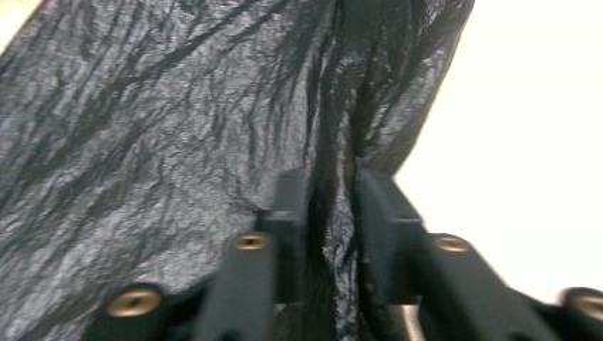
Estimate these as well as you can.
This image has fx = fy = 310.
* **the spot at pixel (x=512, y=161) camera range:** 0.127 meters
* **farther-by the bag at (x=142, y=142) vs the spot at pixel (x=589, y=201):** 0.026 meters
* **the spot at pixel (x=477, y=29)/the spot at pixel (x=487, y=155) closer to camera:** the spot at pixel (x=487, y=155)
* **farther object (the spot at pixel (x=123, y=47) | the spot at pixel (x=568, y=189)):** the spot at pixel (x=123, y=47)
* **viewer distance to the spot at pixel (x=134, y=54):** 0.162 meters
